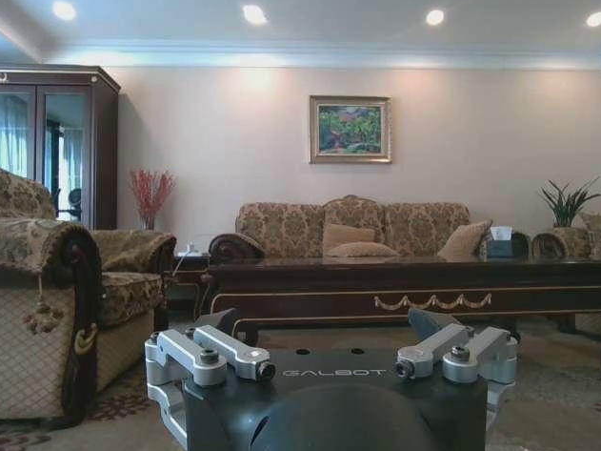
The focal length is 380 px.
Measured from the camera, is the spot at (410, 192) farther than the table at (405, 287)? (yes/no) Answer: Yes.
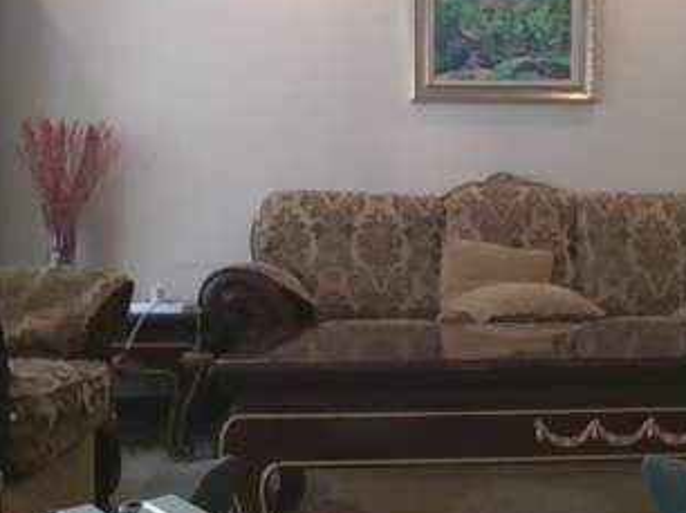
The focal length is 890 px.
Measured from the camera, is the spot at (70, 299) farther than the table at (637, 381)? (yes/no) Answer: Yes.
